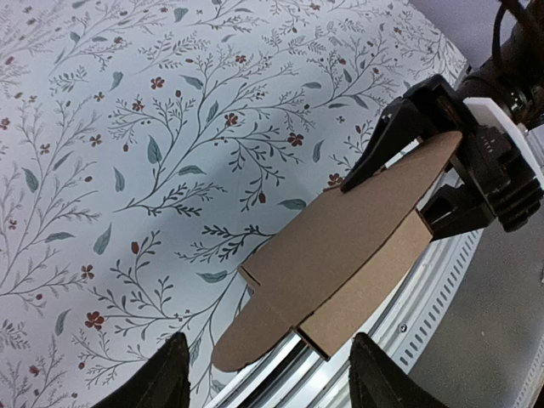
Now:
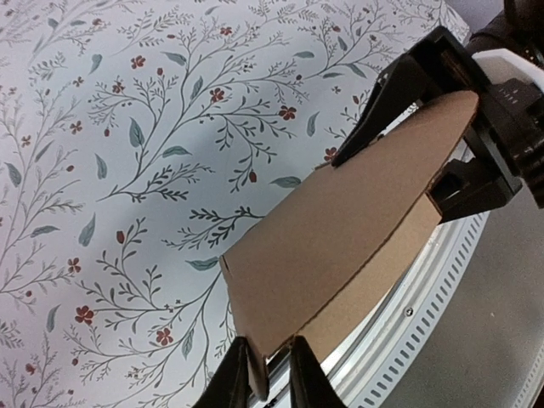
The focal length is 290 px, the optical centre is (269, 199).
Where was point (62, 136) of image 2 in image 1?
[81, 147]
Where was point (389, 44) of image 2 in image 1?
[390, 77]
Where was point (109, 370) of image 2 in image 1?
[115, 375]
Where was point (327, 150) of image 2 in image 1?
[331, 176]
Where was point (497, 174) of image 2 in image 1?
[481, 200]
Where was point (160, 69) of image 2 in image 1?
[178, 91]
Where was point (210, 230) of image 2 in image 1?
[221, 246]
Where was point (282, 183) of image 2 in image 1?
[289, 204]
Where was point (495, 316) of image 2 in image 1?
[486, 335]
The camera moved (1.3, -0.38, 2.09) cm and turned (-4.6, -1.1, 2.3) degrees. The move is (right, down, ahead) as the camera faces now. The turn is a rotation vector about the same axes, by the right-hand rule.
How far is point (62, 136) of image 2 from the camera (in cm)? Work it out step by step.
In image 1: (81, 147)
Lens distortion: too large to triangulate
Depth by eye: about 23.2 cm
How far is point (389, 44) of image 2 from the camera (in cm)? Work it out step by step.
In image 1: (390, 77)
Lens distortion: too large to triangulate
Depth by eye: about 34.3 cm
